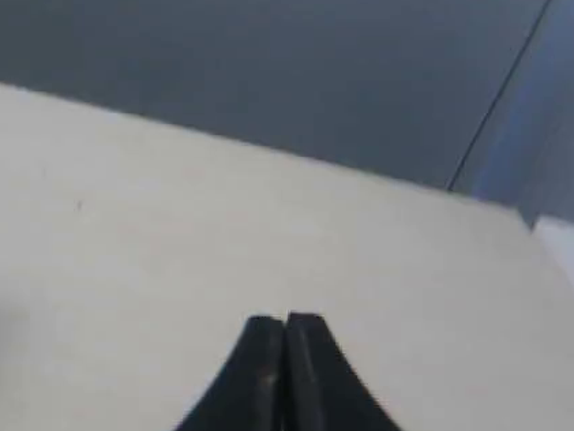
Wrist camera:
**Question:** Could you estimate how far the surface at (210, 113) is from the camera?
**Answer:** The depth is 0.878 meters.

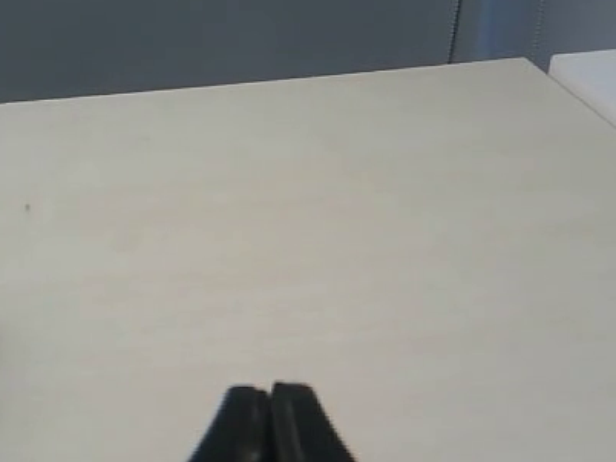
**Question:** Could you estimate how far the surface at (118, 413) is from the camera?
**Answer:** The depth is 0.352 meters.

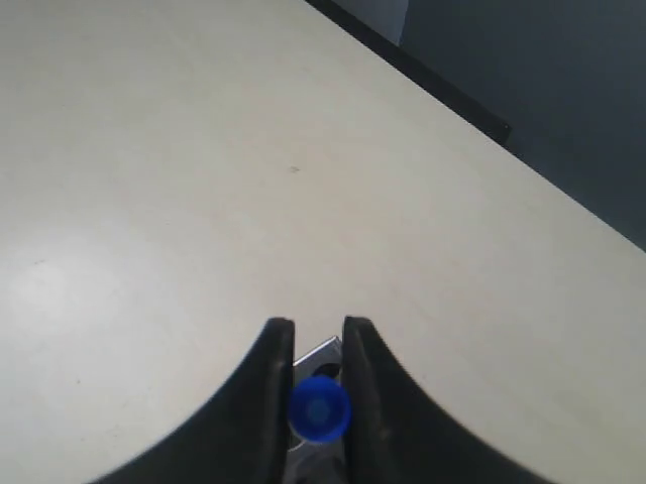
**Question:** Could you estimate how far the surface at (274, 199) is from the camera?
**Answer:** The depth is 0.412 meters.

